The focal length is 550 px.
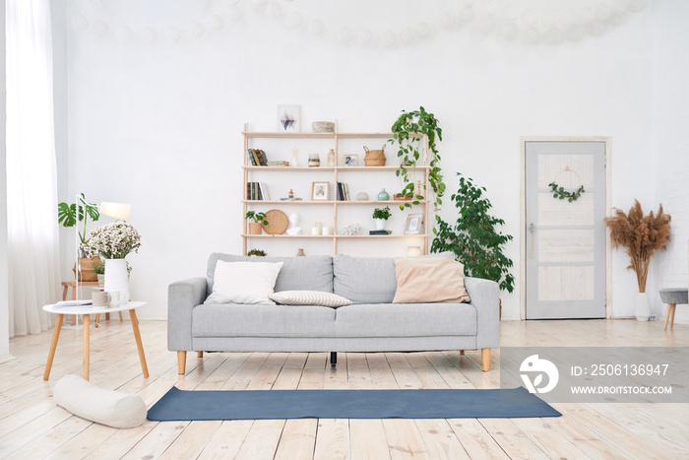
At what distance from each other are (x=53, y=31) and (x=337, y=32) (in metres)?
3.10

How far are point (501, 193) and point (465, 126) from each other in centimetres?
88

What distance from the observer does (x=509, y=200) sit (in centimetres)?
630

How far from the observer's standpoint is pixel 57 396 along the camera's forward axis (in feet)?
9.23

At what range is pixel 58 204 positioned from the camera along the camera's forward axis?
5934mm

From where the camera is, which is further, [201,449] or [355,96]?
[355,96]

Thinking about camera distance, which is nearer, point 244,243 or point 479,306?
point 479,306

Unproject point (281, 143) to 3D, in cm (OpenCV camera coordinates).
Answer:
(-72, -99, 628)

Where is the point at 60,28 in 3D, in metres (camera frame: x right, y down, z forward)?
(-3.17, -2.25, 6.12)

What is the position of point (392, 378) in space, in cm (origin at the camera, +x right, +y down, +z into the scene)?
(30, 94, 348)

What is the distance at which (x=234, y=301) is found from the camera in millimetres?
3721

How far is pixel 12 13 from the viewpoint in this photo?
5.22 meters

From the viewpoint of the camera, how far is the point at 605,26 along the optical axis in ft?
20.9

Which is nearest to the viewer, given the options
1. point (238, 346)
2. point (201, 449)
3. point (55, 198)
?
point (201, 449)

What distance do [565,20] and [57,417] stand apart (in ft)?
19.8

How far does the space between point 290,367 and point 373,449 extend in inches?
64.9

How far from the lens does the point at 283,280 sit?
163 inches

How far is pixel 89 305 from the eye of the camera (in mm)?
3434

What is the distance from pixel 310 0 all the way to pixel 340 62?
79cm

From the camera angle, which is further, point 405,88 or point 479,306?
point 405,88

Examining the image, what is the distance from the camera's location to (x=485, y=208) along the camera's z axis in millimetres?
6008

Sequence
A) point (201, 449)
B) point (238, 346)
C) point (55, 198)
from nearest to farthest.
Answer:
point (201, 449) → point (238, 346) → point (55, 198)

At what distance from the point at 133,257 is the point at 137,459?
14.6ft
